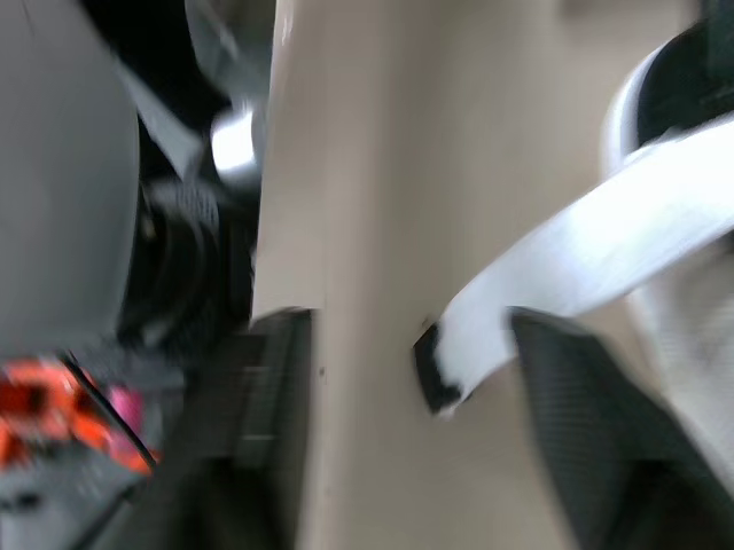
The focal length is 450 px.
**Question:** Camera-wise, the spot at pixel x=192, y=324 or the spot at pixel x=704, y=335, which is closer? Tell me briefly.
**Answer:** The spot at pixel x=704, y=335.

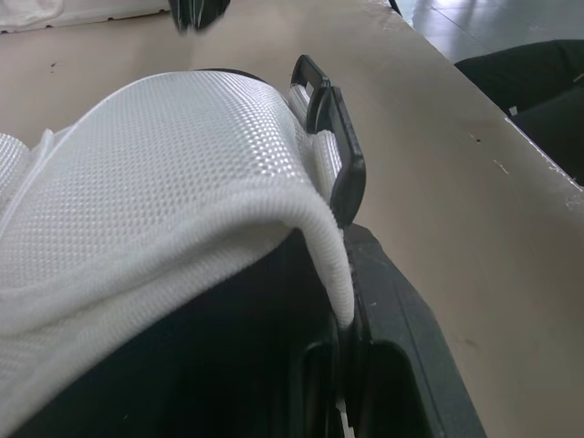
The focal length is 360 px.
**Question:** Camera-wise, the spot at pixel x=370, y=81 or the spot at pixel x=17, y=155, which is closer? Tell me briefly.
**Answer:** The spot at pixel x=17, y=155.

